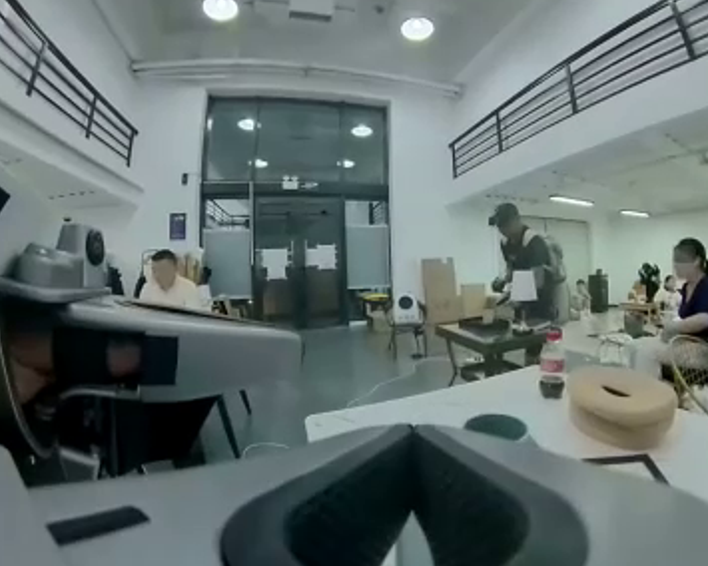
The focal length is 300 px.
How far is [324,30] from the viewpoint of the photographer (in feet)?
14.429

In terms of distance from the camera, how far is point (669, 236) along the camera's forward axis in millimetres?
3942

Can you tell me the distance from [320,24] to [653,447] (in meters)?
6.203

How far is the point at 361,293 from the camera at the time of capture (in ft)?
19.560

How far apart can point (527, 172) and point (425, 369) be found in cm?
299.3

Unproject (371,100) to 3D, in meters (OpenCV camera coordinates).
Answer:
(0.259, -3.716, 5.639)

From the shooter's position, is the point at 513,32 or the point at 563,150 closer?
the point at 563,150

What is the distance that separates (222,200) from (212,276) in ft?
4.589

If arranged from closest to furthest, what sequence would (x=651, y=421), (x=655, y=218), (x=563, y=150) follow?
1. (x=651, y=421)
2. (x=563, y=150)
3. (x=655, y=218)

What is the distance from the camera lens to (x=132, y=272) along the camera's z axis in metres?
4.893

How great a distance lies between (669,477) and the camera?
0.235 metres

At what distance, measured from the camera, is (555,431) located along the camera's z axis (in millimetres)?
456

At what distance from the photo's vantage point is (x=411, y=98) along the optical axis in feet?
18.442

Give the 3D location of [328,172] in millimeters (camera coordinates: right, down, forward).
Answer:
(-545, -2157, 5787)

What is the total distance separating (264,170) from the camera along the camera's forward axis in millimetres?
5587

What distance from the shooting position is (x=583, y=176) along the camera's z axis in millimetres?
3695

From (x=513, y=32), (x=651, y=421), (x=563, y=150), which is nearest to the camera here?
(x=651, y=421)

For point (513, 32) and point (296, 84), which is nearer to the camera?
point (513, 32)

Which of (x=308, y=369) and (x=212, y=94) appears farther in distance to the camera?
(x=212, y=94)

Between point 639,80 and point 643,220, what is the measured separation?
14.190 feet

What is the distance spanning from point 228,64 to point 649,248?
29.384 ft

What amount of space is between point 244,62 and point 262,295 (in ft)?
13.949

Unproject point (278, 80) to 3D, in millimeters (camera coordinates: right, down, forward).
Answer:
(-1563, -3824, 5206)
